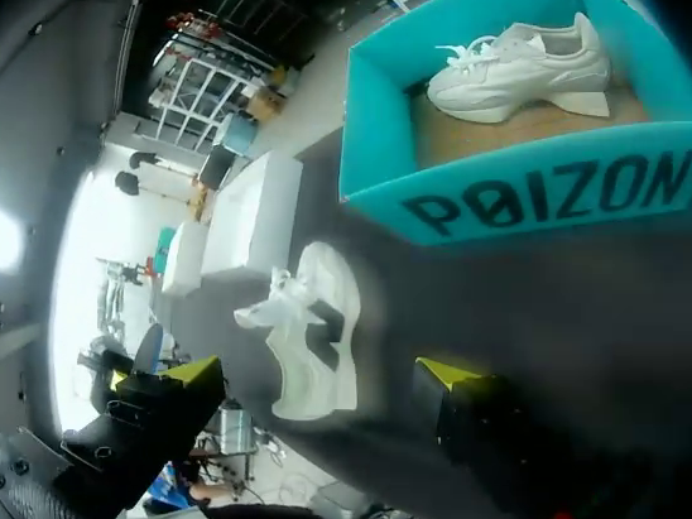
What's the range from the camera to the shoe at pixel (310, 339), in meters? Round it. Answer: 0.36 m
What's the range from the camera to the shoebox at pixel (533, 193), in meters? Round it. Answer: 0.18 m
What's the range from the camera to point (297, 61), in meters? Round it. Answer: 2.95 m
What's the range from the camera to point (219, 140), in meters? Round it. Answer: 3.18 m
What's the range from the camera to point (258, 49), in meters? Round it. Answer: 2.50 m
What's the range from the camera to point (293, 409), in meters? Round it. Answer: 0.32 m
